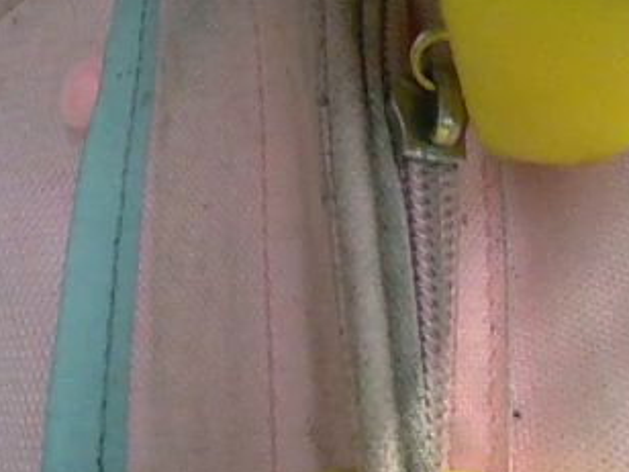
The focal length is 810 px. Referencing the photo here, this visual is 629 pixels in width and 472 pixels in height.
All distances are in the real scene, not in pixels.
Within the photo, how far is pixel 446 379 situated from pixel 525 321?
2.1 cm

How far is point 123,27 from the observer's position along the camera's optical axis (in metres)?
0.15

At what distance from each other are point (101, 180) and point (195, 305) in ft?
0.11

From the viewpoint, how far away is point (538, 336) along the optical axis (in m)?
0.10

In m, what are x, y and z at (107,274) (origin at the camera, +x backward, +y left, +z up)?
(-0.135, 0.033, -0.006)

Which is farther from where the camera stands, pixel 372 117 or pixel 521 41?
pixel 372 117

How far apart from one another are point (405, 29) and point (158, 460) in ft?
0.23

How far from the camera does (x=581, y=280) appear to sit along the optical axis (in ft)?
0.34

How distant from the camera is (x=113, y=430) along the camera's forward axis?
0.415 ft

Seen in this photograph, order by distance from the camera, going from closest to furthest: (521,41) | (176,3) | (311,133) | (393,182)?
(521,41), (393,182), (311,133), (176,3)

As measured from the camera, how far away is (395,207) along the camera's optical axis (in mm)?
92

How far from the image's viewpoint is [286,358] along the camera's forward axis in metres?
0.11

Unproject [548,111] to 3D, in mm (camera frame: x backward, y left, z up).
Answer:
(-84, -25, 13)

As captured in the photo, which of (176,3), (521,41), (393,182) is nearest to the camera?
(521,41)

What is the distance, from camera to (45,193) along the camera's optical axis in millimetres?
155

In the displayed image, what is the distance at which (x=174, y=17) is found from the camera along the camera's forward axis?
13.8cm

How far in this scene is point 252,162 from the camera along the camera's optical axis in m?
0.12

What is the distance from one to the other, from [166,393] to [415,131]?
5.6 cm

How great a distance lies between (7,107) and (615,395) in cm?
13.5

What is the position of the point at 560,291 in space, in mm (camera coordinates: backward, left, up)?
(-104, -32, -7)

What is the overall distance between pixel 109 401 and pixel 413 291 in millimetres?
61

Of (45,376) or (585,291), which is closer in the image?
(585,291)

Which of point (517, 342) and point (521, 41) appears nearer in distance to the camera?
point (521, 41)
